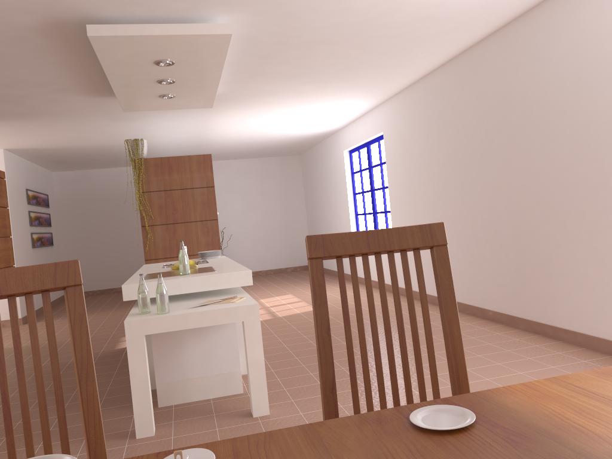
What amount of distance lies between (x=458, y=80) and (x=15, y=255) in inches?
250

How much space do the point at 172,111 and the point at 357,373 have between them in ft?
12.9

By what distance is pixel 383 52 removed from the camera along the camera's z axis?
4.69m

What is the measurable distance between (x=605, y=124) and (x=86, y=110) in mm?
4901

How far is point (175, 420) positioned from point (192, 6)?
253cm

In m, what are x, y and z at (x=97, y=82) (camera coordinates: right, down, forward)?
(-1.87, -1.31, 4.75)

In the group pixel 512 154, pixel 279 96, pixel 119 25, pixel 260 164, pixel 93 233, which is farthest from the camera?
pixel 260 164

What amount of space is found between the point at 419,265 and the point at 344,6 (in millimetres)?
2801

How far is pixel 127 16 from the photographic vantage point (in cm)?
338

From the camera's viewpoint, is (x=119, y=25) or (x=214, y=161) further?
(x=214, y=161)

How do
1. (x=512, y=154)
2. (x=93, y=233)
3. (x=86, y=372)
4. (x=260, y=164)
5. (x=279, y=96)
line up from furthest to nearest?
(x=260, y=164), (x=93, y=233), (x=279, y=96), (x=512, y=154), (x=86, y=372)

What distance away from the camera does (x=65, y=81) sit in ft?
15.2

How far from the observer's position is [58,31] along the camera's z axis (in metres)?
3.52

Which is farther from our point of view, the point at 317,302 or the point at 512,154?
the point at 512,154

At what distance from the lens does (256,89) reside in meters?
5.53

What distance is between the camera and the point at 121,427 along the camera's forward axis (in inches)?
121

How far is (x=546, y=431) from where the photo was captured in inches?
32.1

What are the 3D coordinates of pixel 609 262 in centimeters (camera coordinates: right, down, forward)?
(199, 21, 348)

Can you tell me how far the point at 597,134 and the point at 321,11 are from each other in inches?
78.8

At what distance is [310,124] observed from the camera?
7862 millimetres

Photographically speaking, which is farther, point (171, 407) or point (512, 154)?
point (512, 154)

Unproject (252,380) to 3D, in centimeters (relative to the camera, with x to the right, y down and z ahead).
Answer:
(-31, 86, 303)

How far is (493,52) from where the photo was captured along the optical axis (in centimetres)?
446
